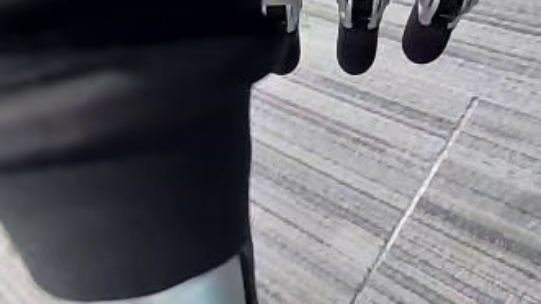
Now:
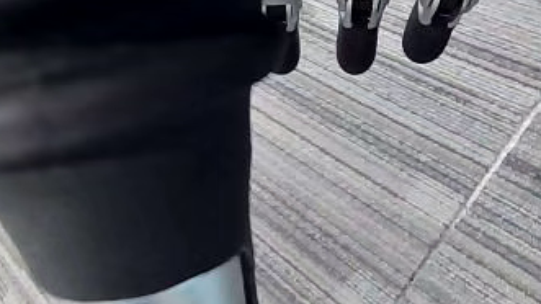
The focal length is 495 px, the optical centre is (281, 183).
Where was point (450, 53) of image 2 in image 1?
[367, 105]
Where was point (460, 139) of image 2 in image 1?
[377, 186]
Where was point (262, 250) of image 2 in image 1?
out of view
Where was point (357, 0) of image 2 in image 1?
on the gripper
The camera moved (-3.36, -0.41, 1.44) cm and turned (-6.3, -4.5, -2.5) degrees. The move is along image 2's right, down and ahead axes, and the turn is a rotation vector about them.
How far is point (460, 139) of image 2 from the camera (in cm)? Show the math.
Same point in image 1: (377, 186)
Lens distortion: small
Corrected for the turn = (377, 186) rotated by (6.3, 4.5, 2.5) degrees = (420, 136)
Parallax in x = 420 - 460 = -40 px
Pixels from centre = 420 - 281 = 139 px
Depth = (focal length * move right - pixels from centre * move ahead) / parallax = (495 * (-3.36) - 139 * 1.44) / (-40) = (-1663.2 - 200.16) / (-40) = -1863.36 / (-40) = 46.6 cm
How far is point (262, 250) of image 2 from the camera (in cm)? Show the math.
Same point in image 1: out of view, so can't triangulate
Estimated depth: about 53.7 cm
